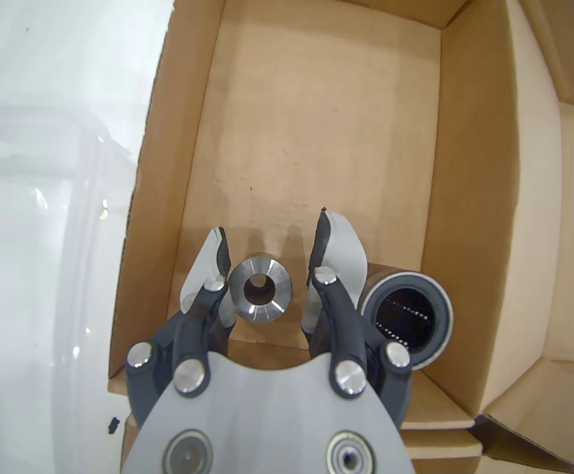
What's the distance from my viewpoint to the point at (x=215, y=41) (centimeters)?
17.3 cm from the camera.
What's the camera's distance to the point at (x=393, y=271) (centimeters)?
11.2 cm.
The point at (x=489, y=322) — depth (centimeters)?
I'd say 11.9 cm.
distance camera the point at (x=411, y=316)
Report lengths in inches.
Roughly 4.6 in.
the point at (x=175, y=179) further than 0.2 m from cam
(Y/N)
N
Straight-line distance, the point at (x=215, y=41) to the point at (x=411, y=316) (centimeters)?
Just about 25.0 cm.
